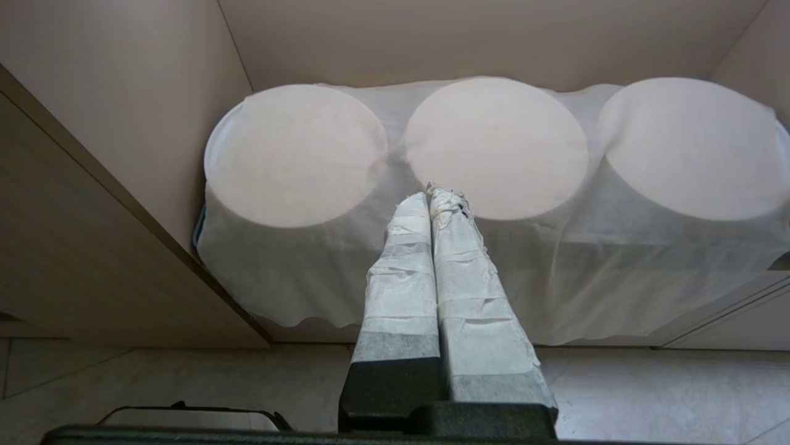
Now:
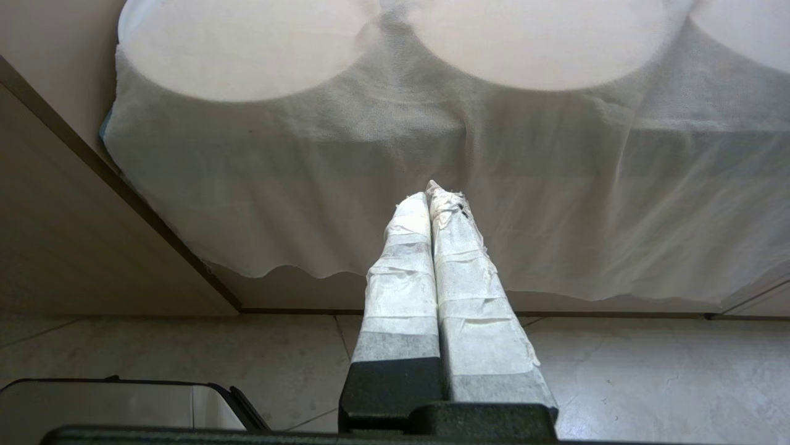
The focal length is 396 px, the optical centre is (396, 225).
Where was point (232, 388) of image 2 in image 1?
[275, 413]
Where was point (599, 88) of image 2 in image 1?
[536, 217]
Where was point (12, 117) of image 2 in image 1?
[148, 245]
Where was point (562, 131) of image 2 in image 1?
[512, 243]
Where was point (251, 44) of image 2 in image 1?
[296, 176]
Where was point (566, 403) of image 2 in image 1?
hidden
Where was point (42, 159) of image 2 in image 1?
[157, 263]
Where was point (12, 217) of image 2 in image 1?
[119, 290]
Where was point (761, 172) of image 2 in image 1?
[654, 266]
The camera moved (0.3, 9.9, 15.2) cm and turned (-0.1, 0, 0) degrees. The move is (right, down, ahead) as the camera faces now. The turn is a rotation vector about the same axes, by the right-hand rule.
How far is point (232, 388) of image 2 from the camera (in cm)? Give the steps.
Match in image 1: (275, 413)
Lens distortion: small
With the camera's turn undone = (275, 413) rotated by (0.1, 0, 0) degrees = (275, 412)
Disparity in x = 275 - 232 = 43 px
Pixels from centre = 275 - 396 = -121 px
Depth = (focal length × move right - pixels from centre × move ahead) / disparity = (396 × 0.3 - (-121) × 15.2) / 43 = (118.8 - (-1839.2)) / 43 = 1958 / 43 = 45.5 cm
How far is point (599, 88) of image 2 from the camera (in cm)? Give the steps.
Match in image 1: (536, 217)
Lens distortion: small
With the camera's turn undone = (536, 217) rotated by (0.1, 0, 0) degrees = (536, 216)
Disparity in y = 216 - 88 = 128 px
Pixels from centre = 216 - 225 = -9 px
Depth = (focal length × move down - pixels from centre × move ahead) / disparity = (396 × 9.9 - (-9) × 15.2) / 128 = (3920.4 - (-136.8)) / 128 = 4057.2 / 128 = 31.7 cm
